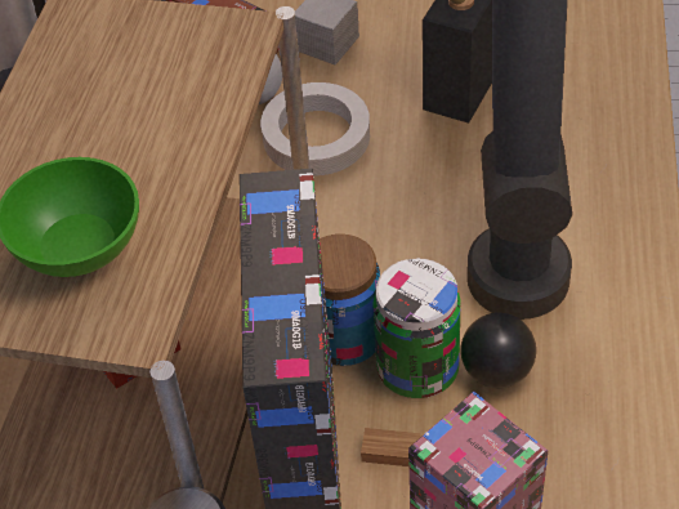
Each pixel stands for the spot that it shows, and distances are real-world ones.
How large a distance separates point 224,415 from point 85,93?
0.307m

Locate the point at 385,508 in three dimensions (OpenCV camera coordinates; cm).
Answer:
(3.9, 21.4, 117.6)

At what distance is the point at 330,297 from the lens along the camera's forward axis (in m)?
1.192

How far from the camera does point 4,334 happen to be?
0.986m

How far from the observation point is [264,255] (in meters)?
1.006

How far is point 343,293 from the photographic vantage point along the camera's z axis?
118.7 centimetres

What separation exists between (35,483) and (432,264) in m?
0.389

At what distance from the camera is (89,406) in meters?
1.243

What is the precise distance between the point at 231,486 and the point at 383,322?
7.61 inches

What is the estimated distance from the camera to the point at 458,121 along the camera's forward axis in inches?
57.59

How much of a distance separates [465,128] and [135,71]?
426 mm

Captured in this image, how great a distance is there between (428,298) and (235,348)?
8.14 inches

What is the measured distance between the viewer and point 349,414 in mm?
1238

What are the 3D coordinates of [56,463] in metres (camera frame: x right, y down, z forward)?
(-0.246, 0.181, 1.207)

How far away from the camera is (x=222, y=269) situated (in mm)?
1336

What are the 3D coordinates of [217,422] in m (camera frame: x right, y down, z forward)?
(-0.108, 0.147, 1.226)

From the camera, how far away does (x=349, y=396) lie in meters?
1.250
